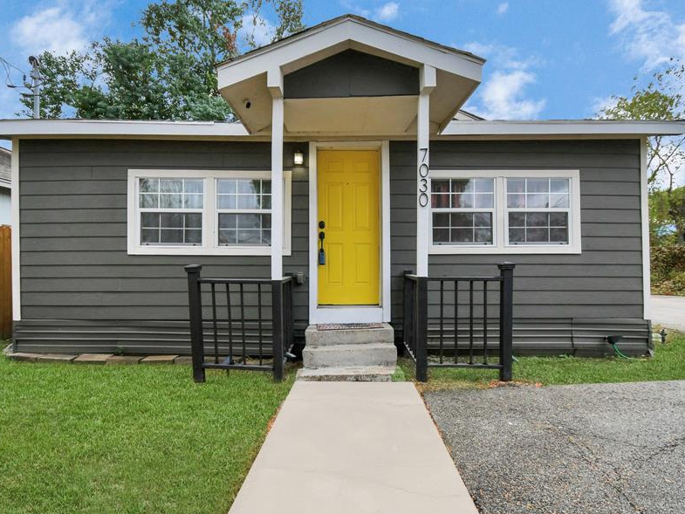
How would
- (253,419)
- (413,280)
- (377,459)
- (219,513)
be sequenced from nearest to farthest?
1. (219,513)
2. (377,459)
3. (253,419)
4. (413,280)

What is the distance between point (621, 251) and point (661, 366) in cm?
124

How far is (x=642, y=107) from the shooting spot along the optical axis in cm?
1678

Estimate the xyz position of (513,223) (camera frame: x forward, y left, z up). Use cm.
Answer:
(469, -187, 36)

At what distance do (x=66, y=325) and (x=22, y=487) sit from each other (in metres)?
3.21

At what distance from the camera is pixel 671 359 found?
173 inches

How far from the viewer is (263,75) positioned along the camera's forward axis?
3.41m

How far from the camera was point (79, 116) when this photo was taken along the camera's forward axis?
45.0 ft

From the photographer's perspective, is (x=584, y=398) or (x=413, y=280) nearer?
(x=584, y=398)

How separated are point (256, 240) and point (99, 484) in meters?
3.05

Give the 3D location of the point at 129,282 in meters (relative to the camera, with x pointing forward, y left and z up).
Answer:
(4.64, 2.32, -0.28)

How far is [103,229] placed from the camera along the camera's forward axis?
464 centimetres

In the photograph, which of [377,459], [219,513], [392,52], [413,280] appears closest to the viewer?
[219,513]

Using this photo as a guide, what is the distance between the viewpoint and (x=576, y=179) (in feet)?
15.3

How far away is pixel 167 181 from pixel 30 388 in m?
2.37

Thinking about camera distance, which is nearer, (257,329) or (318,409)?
(318,409)

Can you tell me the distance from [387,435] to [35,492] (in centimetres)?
170

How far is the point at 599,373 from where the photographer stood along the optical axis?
3882 mm

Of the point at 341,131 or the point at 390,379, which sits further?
the point at 341,131

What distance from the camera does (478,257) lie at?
4.63 meters

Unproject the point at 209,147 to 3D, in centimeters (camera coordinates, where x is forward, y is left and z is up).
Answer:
(465, 144, 119)

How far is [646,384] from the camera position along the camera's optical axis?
3.42 m

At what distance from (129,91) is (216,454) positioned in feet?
47.1
